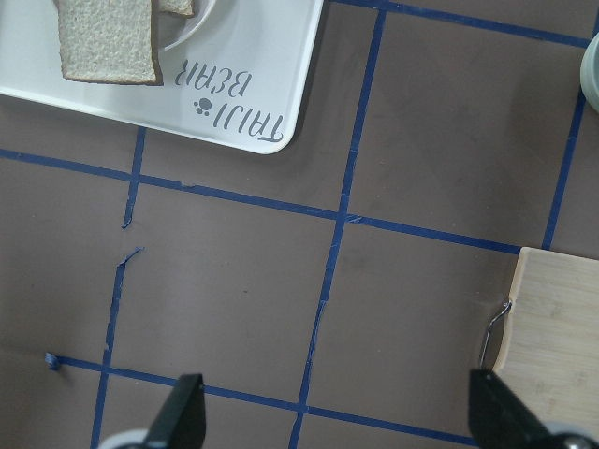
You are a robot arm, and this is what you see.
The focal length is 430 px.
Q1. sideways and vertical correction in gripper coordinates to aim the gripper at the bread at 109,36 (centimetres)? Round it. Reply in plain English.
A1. In the gripper frame, pointing the fingers straight at the bread at 109,36 calls for a shift of 20 centimeters to the left and 22 centimeters up.

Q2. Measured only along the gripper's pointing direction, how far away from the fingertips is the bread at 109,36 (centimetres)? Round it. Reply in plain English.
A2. The fingertips would draw level with the bread at 109,36 after a forward move of 29 centimeters.

